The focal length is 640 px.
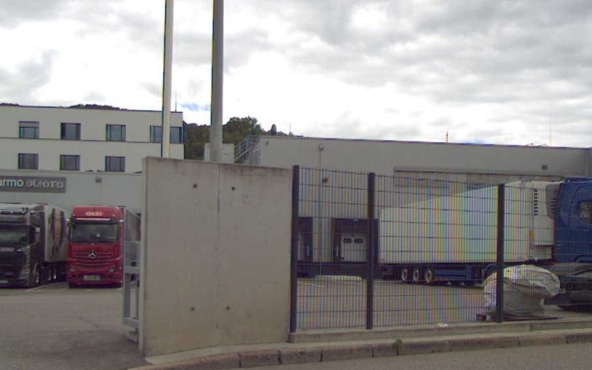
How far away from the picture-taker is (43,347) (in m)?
7.03

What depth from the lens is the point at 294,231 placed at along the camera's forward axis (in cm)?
821

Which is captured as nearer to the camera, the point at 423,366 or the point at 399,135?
the point at 423,366

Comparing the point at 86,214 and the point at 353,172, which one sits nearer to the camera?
the point at 86,214

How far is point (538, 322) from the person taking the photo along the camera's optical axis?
1036cm

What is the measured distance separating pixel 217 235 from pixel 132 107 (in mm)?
71955

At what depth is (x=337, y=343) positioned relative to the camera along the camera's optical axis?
7866 millimetres

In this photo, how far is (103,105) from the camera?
75931mm

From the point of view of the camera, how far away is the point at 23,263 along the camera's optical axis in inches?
1128

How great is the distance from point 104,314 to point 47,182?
37.9 m

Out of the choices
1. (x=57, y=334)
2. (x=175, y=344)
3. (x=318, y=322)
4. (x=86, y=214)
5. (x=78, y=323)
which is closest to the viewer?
(x=175, y=344)

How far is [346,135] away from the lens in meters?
49.5

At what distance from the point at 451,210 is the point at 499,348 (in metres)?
20.9

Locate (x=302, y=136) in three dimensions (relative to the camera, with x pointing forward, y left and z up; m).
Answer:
(48.98, -0.40, 3.48)

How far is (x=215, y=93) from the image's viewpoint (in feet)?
27.8

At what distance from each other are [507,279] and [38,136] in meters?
72.1

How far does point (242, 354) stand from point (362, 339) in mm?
1818

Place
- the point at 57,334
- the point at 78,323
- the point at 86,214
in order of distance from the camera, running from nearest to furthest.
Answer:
the point at 57,334 → the point at 78,323 → the point at 86,214

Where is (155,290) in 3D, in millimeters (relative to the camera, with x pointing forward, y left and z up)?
(7210, 1619, -1161)

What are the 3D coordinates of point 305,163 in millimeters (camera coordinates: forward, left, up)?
(48801, -649, 1536)

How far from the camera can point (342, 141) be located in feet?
162

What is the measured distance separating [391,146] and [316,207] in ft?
24.3
